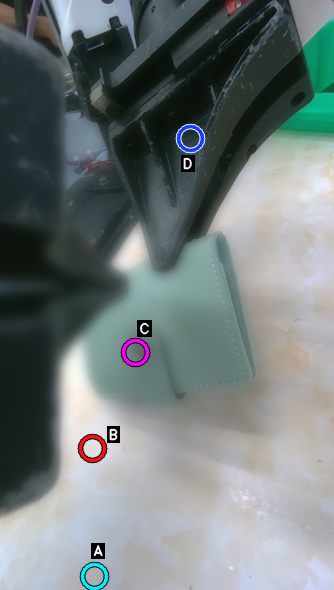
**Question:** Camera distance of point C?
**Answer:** As far as I can tell, point C is 16.2 cm from the camera.

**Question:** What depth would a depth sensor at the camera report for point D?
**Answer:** The range from the camera to point D is 15.2 cm.

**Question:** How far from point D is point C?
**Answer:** The distance of point C from point D is about 11.5 cm.

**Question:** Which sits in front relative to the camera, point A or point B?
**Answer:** Between point A and point B, the one more in the foreground is point A.

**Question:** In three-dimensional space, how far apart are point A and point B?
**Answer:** The distance of point A from point B is about 5.8 cm.

